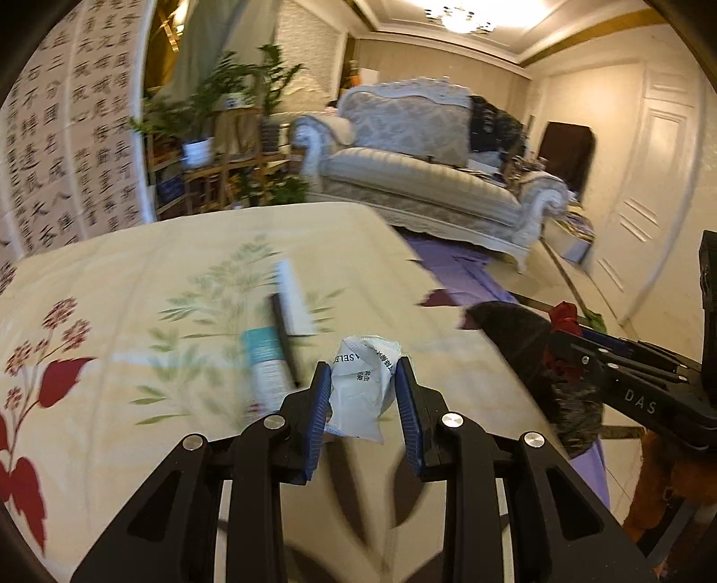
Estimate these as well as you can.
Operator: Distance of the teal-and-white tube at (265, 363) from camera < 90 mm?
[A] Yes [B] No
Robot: [B]
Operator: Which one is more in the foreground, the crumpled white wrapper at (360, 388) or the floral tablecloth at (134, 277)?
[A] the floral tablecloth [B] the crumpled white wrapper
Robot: [B]
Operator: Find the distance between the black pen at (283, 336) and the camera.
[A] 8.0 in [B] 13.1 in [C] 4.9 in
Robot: [A]
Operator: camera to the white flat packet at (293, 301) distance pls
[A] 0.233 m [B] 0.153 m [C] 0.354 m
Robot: [A]
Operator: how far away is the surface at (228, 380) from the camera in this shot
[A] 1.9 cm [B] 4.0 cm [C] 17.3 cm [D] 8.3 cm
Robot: [C]
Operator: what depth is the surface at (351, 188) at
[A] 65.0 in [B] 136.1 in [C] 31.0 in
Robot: [A]
